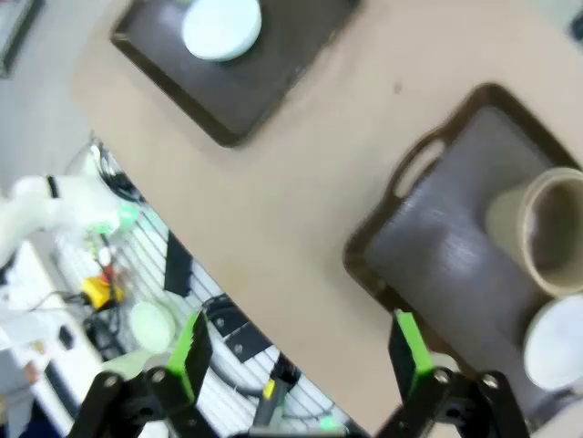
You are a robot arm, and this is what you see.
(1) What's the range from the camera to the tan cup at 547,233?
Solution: 12.3 inches
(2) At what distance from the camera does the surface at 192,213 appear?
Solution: 18.4 inches
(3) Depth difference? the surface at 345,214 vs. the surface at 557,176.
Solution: 8.6 inches
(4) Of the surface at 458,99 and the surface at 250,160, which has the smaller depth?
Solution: the surface at 458,99
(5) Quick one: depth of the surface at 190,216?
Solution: 18.5 inches
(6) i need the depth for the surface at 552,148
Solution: 11.4 inches
